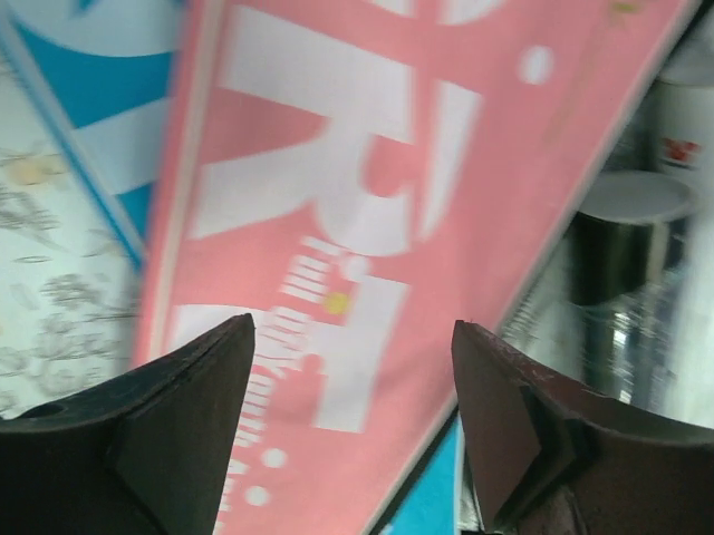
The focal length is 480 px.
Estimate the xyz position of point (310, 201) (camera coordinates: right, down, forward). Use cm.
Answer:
(-1.9, -2.7, 19.6)

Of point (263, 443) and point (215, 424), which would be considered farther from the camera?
point (263, 443)

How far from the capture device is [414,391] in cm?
24.8

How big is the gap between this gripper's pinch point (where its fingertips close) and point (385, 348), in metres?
0.09

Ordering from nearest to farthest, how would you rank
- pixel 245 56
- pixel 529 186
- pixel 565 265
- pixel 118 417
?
pixel 118 417 → pixel 245 56 → pixel 529 186 → pixel 565 265

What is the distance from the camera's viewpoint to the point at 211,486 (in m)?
0.11

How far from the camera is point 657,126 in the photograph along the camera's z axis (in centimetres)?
28.7

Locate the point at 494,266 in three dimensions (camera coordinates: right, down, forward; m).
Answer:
(0.068, 0.000, 0.235)

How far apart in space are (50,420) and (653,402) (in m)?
0.37

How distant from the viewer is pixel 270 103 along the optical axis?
17.6cm

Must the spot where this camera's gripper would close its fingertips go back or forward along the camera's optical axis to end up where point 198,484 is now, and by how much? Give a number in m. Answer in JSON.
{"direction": "back", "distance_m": 0.047}

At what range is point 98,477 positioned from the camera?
63 mm

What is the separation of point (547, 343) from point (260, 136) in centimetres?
27.3

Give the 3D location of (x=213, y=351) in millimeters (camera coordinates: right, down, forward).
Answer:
(-34, 20, 113)

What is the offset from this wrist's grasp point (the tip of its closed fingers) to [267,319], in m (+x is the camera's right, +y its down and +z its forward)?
(-0.038, 0.003, 0.062)

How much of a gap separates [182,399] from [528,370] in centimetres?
7.0

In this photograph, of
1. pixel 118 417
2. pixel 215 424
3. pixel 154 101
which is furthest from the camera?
pixel 154 101

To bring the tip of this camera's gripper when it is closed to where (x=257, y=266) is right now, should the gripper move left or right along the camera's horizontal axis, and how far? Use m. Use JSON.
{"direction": "left", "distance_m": 0.040}

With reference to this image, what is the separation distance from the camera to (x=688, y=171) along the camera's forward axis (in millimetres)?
278

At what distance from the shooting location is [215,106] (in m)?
0.17

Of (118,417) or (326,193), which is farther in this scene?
(326,193)

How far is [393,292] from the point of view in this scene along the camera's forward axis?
0.22 m

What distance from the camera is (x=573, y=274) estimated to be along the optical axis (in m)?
0.31

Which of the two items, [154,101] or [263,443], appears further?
[263,443]

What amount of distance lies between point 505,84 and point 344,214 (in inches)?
3.49

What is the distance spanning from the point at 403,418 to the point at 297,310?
0.288 ft

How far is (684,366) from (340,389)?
25.4 centimetres
